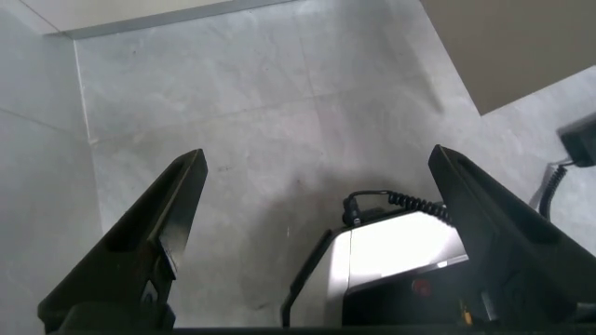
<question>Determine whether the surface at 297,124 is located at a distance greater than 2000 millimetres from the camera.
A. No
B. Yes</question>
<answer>A</answer>
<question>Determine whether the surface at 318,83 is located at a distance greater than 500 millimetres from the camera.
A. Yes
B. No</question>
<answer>A</answer>
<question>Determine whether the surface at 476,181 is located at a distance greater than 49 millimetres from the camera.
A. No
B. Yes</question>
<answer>B</answer>
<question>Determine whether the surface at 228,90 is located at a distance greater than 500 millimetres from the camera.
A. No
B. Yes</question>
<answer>B</answer>
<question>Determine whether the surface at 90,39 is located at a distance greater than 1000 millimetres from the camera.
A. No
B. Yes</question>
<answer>A</answer>
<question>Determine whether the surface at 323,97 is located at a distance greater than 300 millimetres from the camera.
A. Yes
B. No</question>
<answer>A</answer>
